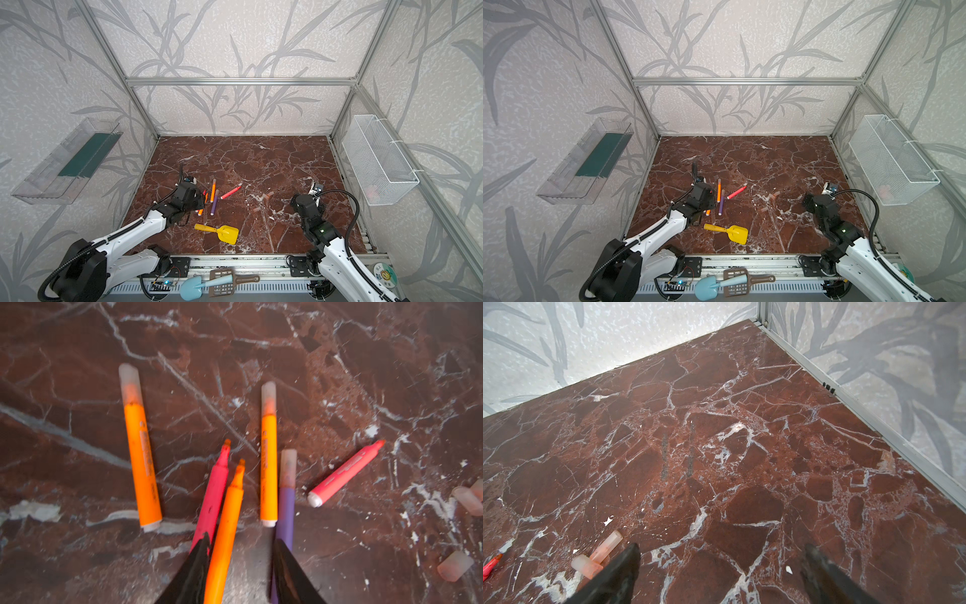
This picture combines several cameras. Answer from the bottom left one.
Which lies at a shorter distance from the camera: pixel 327,419 or the purple pen at 286,500?

the purple pen at 286,500

Is the camera more than 6 centimeters away from the uncapped red-pink pen at 214,492?

yep

How far away from the viewer does the uncapped orange pen at 227,524 sit? Roughly is fine.

about 14 centimeters

Estimate depth: pixel 103,492. Roughly is fine.

about 14 centimeters

How distant is the purple pen at 286,500 from the uncapped orange pen at 227,524? Roughly is fine.

about 6 centimeters

Where along the depth axis is pixel 116,313, counting from the camera? Roughly is fine.

about 17 centimeters

